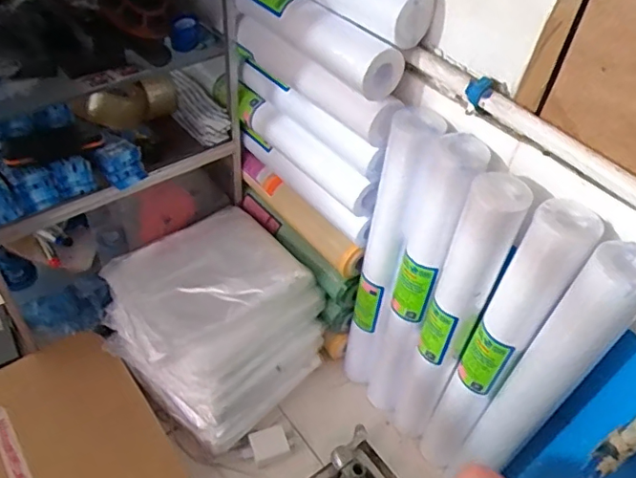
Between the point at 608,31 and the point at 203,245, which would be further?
the point at 203,245

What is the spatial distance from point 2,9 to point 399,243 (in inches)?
21.29

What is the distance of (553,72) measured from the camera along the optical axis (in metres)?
0.506

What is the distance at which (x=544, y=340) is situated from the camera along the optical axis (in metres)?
0.577

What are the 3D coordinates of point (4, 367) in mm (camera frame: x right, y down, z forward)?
(-487, 200, 847)

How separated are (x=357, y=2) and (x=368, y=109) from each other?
0.433ft

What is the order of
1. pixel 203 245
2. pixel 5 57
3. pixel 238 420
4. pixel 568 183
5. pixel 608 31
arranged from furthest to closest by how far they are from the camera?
pixel 203 245 → pixel 238 420 → pixel 5 57 → pixel 568 183 → pixel 608 31

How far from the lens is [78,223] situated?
0.953 meters

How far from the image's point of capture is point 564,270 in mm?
523

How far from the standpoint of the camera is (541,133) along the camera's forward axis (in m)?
0.534

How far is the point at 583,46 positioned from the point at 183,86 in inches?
23.26

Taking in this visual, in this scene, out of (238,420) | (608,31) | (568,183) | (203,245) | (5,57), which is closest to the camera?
(608,31)

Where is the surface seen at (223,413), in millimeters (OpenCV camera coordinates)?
(-134, 248, 775)

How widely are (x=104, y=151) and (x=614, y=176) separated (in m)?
0.642

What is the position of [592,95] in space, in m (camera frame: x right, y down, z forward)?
(0.246, -0.129, 0.488)

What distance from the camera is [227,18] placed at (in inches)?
29.86

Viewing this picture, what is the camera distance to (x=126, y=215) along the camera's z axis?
101.7 cm

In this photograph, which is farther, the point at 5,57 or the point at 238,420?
the point at 238,420

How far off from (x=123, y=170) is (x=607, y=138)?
604 mm

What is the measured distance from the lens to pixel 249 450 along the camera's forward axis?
2.753 ft

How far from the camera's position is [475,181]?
1.805 feet

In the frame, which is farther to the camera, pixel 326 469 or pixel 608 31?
pixel 326 469

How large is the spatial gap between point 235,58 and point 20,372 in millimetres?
582
